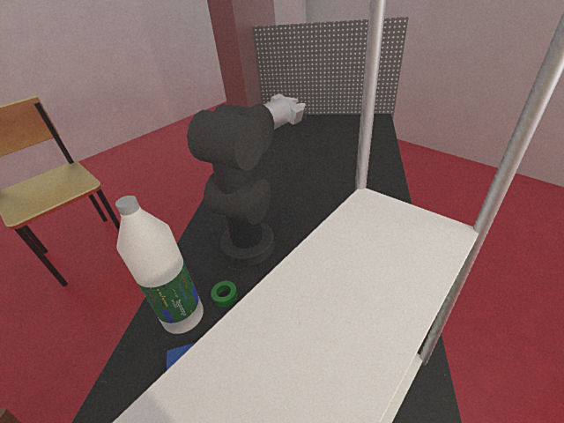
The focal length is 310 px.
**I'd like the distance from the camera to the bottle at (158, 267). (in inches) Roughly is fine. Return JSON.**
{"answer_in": 21}

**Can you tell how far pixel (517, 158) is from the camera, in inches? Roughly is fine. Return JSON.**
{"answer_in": 11}

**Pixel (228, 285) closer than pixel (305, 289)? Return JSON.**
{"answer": false}

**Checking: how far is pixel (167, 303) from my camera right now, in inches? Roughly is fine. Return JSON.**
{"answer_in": 23}

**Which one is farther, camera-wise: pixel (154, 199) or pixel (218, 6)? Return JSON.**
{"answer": "pixel (154, 199)"}

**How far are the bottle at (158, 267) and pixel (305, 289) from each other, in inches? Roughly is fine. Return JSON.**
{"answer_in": 12}

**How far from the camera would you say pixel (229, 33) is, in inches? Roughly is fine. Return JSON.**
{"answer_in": 43}

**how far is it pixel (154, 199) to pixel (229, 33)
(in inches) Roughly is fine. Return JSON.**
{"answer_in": 60}

